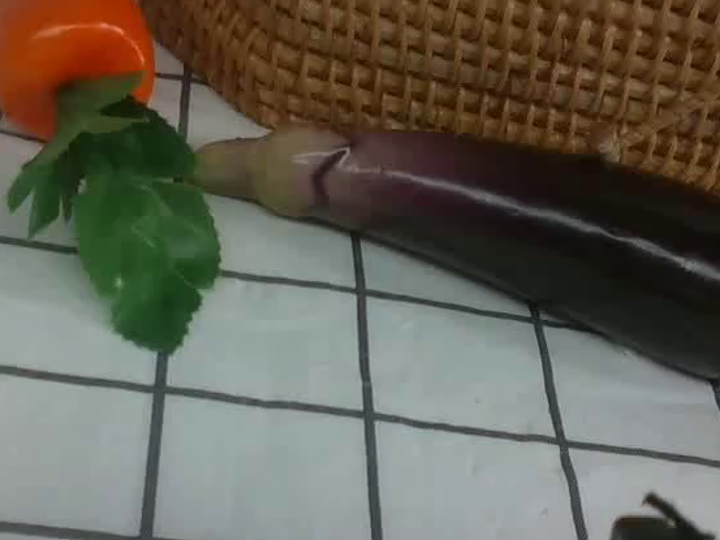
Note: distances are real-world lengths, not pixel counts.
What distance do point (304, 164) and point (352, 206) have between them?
16mm

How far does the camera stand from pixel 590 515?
10.12 inches

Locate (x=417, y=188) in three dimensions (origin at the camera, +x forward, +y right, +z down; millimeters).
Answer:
(284, 14, -20)

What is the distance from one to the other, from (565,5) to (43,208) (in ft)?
0.452

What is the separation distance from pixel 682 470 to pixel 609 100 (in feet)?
0.335

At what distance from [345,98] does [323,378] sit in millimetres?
88

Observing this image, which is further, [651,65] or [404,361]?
[651,65]

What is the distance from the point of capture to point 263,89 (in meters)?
0.319

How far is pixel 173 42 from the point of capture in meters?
0.339

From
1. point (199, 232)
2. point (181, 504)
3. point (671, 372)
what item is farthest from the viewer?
point (671, 372)

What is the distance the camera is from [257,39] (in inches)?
12.27

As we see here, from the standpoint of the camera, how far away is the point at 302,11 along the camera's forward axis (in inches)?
11.79

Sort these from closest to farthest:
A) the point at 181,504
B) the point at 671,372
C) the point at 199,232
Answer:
1. the point at 181,504
2. the point at 199,232
3. the point at 671,372

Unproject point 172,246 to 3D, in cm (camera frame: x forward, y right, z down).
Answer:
(25.6, -4.1, -0.5)

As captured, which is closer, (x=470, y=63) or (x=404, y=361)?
(x=404, y=361)

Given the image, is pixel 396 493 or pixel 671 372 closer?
pixel 396 493

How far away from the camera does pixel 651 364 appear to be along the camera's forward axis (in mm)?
299

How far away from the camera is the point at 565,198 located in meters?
0.282

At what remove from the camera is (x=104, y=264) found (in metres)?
0.259

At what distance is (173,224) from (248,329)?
30 millimetres

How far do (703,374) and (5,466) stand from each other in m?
0.168

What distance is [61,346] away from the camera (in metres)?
0.251

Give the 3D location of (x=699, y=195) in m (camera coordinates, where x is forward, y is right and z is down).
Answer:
(0.296, 0.085, -0.018)
